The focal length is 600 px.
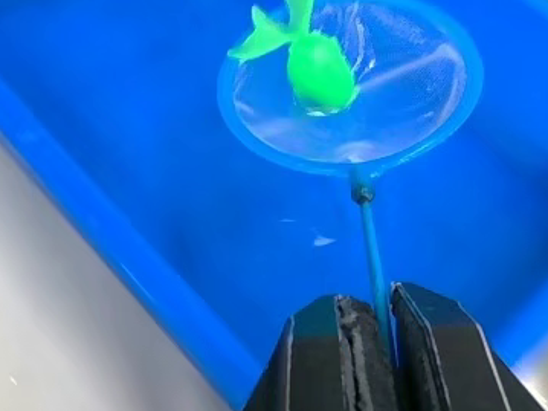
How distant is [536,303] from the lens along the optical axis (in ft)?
0.54

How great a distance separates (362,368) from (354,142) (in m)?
0.10

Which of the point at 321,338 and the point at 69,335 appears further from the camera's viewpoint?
the point at 69,335

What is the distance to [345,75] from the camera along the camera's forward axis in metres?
0.18

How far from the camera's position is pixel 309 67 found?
190mm

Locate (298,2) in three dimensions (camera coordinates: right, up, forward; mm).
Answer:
(8, 67, 202)

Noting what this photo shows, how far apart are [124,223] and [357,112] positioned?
0.08 m

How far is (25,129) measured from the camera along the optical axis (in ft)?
0.64

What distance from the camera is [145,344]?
8.96 inches

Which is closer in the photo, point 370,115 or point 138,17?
point 370,115

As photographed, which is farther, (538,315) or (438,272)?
(438,272)

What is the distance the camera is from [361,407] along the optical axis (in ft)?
0.21

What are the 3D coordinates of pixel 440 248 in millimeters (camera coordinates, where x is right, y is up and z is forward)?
(67, -17, 234)

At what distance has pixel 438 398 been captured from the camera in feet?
0.20

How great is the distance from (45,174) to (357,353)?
0.14m

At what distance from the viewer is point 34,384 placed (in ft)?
0.72

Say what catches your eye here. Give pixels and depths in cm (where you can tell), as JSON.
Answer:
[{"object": "net", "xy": [351, 75]}, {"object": "green toy fish", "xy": [313, 60], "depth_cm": 19.2}]

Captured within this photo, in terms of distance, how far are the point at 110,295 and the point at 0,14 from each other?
0.515ft
